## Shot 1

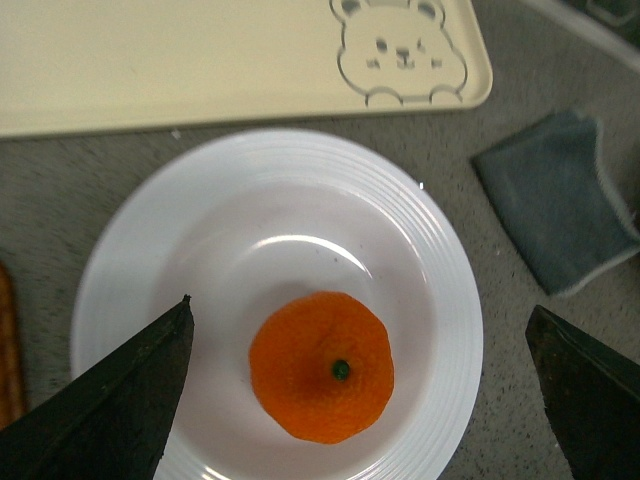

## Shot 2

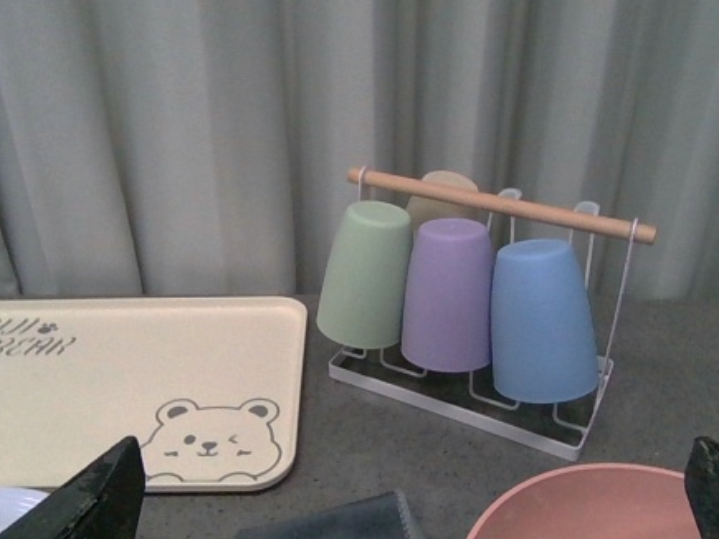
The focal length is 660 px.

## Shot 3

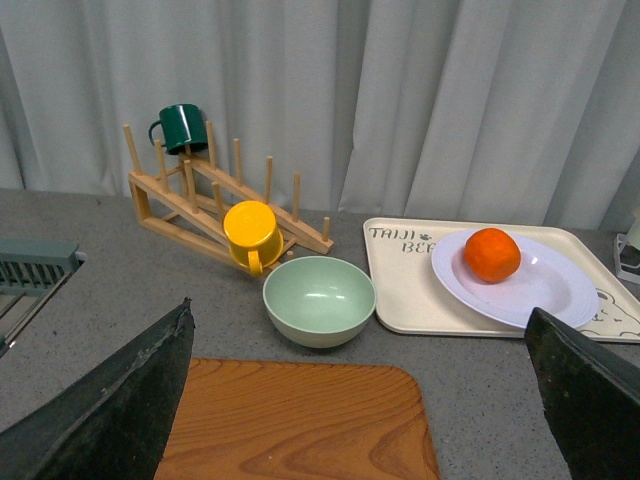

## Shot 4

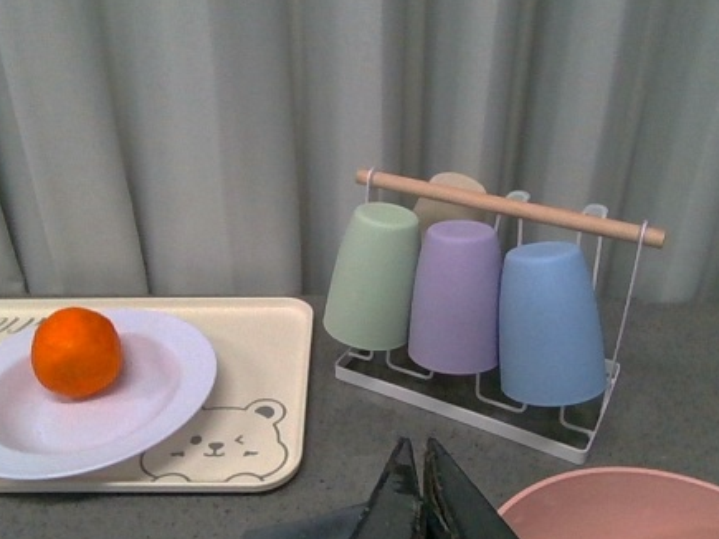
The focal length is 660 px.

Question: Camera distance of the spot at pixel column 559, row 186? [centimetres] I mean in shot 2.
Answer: 72 cm

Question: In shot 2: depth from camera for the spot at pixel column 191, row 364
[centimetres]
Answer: 63 cm

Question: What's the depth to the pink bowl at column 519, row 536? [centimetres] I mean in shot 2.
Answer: 37 cm

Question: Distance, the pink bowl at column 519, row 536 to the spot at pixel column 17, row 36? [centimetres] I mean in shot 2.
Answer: 59 cm

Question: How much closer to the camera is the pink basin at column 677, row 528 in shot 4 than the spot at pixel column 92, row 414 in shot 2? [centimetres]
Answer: 19 cm

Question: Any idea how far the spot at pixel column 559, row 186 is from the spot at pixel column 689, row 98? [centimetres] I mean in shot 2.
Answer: 15 cm

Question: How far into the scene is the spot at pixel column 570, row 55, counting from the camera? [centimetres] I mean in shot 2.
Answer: 66 cm

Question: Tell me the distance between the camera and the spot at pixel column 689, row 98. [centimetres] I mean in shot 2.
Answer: 68 cm

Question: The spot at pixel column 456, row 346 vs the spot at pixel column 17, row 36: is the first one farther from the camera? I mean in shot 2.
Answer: no

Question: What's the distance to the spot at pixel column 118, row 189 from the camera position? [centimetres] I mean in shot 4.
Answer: 69 cm

